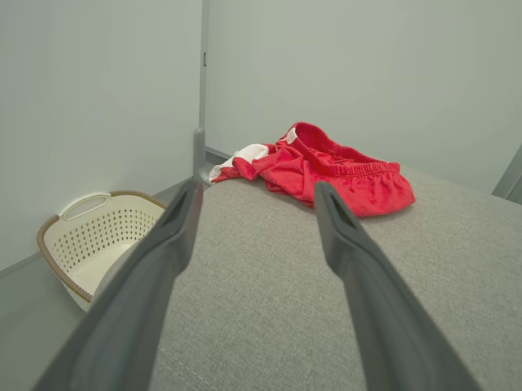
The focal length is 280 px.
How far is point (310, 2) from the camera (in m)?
0.754
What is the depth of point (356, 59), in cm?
75.2
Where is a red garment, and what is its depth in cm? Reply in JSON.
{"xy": [307, 159], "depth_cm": 41.5}
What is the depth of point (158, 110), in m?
0.708
